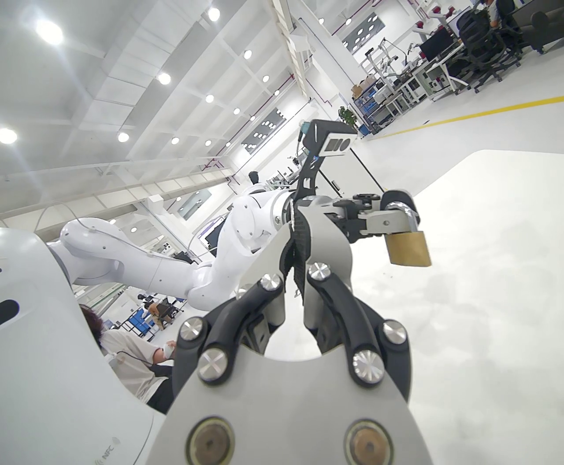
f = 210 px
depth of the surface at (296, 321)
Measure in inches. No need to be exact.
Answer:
21
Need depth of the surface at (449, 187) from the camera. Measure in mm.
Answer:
471
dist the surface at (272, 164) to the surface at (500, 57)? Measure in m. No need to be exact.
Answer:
4.85
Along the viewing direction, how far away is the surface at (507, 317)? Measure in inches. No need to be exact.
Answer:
8
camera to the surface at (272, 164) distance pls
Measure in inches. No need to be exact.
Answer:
236
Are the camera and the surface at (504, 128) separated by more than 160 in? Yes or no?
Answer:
No
